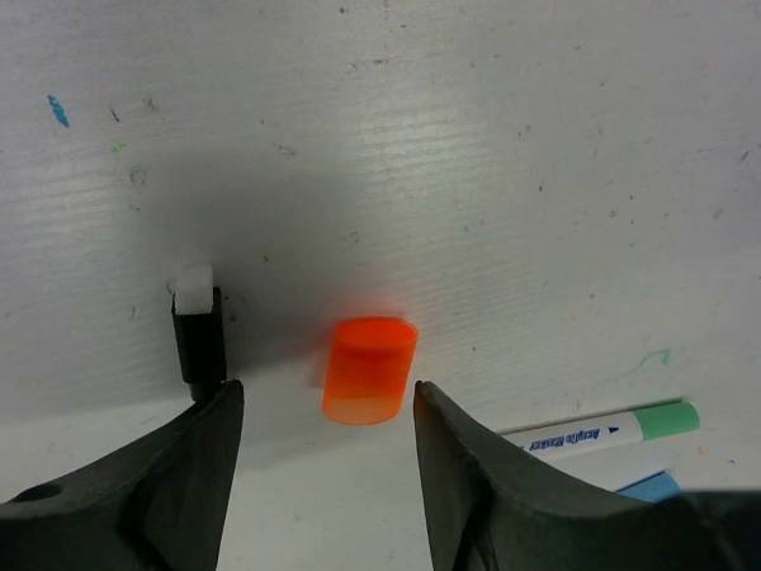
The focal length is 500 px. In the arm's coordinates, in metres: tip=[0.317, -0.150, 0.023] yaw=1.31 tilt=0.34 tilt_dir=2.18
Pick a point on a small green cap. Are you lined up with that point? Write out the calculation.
Small green cap: pixel (666, 419)
Spot straight below the gripper: (335, 390)
Gap right in the picture ~ 0.146 m
Gap up in the picture ~ -0.053 m
Picture right, in the arm's axes = (cos(yaw), sin(yaw)) = (cos(1.31), sin(1.31)) = (0.258, 0.966)
Picture up, in the arm's axes = (-sin(yaw), cos(yaw)) = (-0.966, 0.258)
Move = gap right * picture right + gap up * picture up = 0.146 * (0.258, 0.966) + (-0.053) * (-0.966, 0.258) = (0.089, 0.127) m
Goal = tip + move = (0.317, -0.150) + (0.089, 0.127) = (0.406, -0.023) m
Distance to move = sqrt(0.089**2 + 0.127**2) = 0.155 m
Lined up (within 0.02 m)? 0.155 >= 0.02, so no
